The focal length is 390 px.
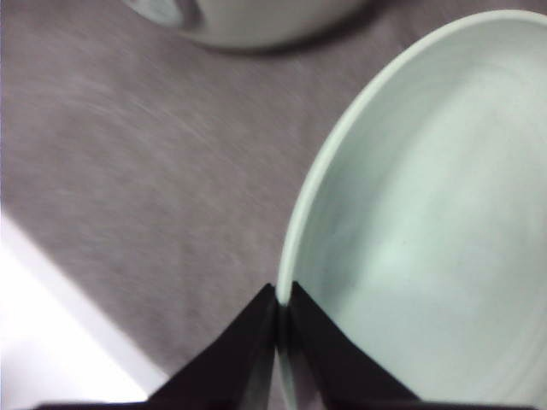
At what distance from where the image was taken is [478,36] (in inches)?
5.18

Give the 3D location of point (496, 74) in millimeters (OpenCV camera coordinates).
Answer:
(81, -48, 146)

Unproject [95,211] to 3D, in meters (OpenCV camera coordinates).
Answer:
(-0.146, 0.006, 0.305)

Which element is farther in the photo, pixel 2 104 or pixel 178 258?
pixel 2 104

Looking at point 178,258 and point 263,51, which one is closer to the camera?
point 178,258

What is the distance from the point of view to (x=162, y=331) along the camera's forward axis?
0.276 m

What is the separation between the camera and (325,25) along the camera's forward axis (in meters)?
0.280

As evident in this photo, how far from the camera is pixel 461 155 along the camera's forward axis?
0.510 feet

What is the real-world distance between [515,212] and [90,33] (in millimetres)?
358

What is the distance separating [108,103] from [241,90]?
4.46 inches

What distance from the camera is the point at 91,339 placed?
282 mm

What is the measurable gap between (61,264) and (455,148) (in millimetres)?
286

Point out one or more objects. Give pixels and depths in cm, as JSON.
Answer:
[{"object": "wide pale mint-green plate", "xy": [436, 222], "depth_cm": 15.8}]

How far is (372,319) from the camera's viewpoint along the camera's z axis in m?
0.152

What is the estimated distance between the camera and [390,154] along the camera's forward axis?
0.468 ft

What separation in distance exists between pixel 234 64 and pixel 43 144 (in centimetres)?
17.3

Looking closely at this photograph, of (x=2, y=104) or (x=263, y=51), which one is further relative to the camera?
(x=2, y=104)

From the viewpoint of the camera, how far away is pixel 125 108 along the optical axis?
32.1 centimetres
